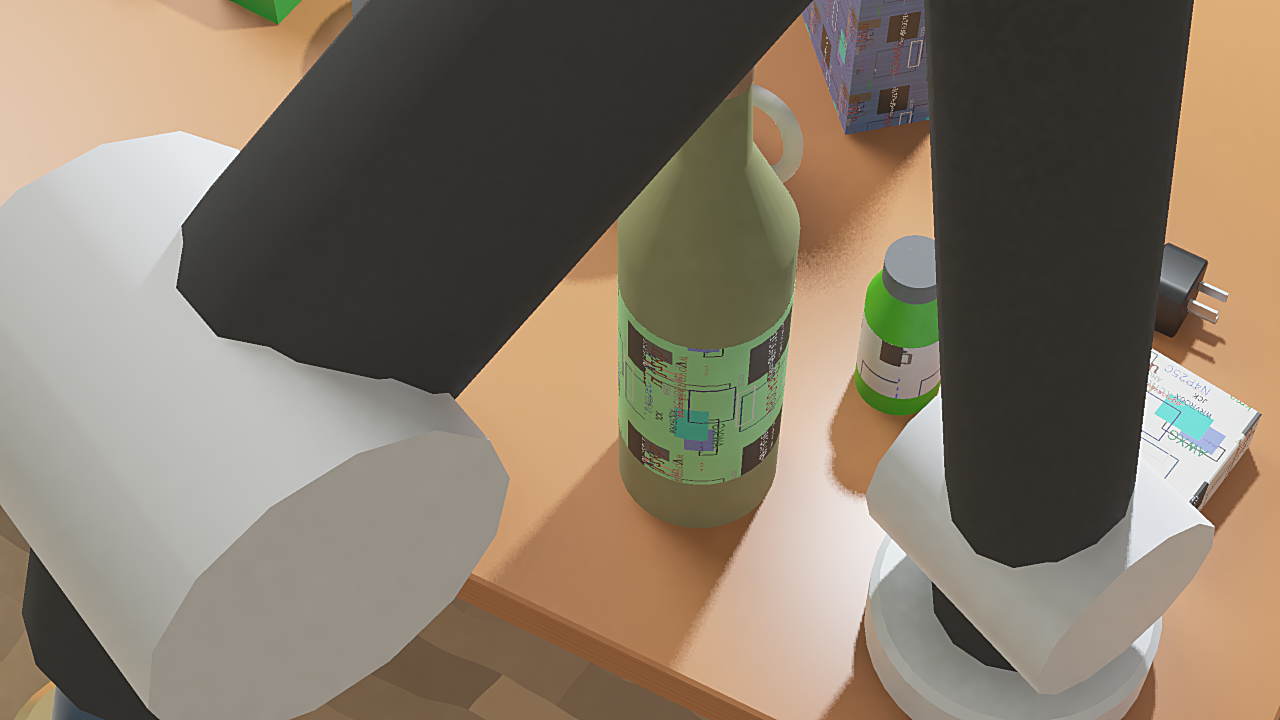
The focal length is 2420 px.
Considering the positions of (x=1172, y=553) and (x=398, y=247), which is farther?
(x=1172, y=553)

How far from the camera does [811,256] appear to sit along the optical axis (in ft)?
4.026

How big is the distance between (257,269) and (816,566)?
62.4cm

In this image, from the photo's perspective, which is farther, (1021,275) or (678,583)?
(678,583)

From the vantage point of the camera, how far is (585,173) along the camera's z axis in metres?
0.535

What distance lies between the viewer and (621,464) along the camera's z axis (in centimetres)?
114.3

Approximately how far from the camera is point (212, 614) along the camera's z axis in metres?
0.531

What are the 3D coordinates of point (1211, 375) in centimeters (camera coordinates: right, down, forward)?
(28.1, 0.8, 118.8)

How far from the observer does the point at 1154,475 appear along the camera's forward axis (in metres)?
1.000

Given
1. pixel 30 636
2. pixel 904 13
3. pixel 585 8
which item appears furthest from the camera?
pixel 904 13

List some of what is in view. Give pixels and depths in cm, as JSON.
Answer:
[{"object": "bottle", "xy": [901, 331], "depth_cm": 111.7}]

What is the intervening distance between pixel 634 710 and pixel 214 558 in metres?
1.380

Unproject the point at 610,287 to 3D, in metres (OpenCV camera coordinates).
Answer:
(-0.015, -0.036, 1.216)

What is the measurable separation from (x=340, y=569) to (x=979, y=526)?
1.492 ft

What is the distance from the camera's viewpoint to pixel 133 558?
52.8 centimetres

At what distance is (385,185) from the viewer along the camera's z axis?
20.83 inches

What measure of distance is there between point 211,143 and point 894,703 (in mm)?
579

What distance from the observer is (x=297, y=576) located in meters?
0.544
